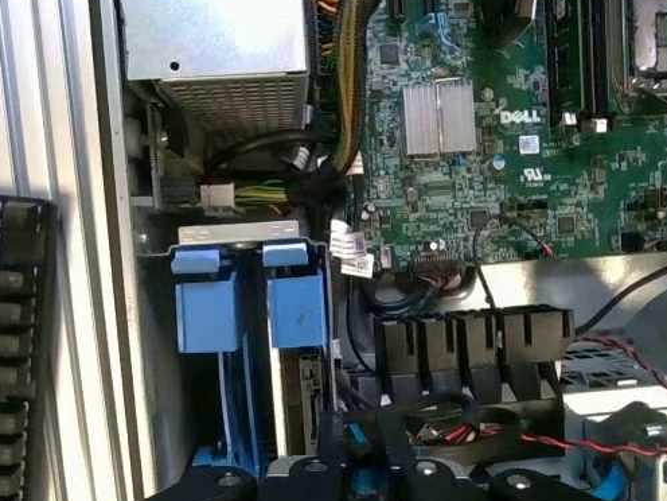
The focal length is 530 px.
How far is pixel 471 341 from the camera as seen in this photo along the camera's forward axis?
0.27m

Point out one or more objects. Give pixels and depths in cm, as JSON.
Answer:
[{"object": "green motherboard", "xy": [523, 140], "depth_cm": 34.6}, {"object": "disk", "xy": [297, 389], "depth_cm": 20.7}, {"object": "black fan shroud", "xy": [469, 342], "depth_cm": 27.0}]

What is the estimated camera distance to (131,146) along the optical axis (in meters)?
0.19

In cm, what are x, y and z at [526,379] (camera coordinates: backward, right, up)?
(-27.0, 9.8, -6.6)

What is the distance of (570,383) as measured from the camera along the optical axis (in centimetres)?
28.8

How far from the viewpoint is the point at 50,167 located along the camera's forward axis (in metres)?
0.34

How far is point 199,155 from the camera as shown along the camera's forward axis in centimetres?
25.8

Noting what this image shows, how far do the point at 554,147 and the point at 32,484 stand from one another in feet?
1.33

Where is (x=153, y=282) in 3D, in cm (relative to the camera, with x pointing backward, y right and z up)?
(-19.3, -6.6, -1.2)

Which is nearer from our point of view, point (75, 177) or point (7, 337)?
point (7, 337)

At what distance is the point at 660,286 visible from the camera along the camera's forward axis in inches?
14.00

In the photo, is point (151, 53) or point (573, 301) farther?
point (573, 301)

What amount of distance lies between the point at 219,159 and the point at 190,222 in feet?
0.13

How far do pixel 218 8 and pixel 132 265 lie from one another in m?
0.09

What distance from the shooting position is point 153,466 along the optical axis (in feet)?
0.60

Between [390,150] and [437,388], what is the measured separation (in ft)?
0.50

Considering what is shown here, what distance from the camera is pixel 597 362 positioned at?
315 mm

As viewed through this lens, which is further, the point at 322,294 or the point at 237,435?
the point at 237,435
